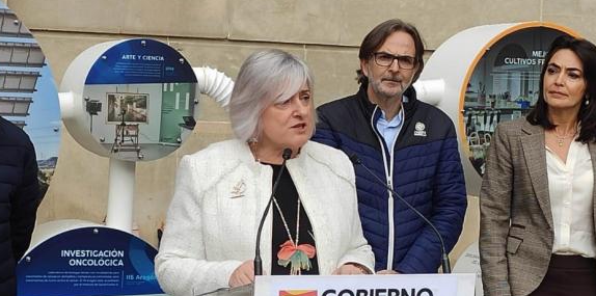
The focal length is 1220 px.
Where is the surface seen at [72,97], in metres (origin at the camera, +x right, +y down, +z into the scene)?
(-0.96, -0.22, 5.15)

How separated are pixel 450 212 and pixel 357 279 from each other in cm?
143

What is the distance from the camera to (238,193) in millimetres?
3426

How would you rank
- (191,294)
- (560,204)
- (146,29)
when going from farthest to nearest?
(146,29) > (560,204) > (191,294)

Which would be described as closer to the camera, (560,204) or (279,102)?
(279,102)

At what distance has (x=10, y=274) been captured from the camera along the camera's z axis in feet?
12.7

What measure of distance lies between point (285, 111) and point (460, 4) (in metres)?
5.14

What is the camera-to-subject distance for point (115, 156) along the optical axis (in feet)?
17.2

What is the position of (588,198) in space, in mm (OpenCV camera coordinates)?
(1028, 181, 4394)

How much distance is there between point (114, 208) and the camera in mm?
5398

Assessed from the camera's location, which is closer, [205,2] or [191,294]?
[191,294]

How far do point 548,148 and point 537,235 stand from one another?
323 millimetres

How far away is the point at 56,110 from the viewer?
494cm

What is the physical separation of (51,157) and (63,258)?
43 cm

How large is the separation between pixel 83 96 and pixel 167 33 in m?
2.57

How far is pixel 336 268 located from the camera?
3.46 metres

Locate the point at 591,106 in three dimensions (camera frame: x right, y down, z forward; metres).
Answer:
(1.05, -0.15, 4.45)

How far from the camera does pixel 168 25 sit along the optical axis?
7624 millimetres

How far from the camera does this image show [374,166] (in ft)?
14.5

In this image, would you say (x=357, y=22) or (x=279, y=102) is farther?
(x=357, y=22)

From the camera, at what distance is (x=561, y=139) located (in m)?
4.46

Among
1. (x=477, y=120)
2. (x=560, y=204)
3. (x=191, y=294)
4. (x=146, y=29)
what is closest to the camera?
(x=191, y=294)

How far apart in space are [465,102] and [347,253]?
6.47ft
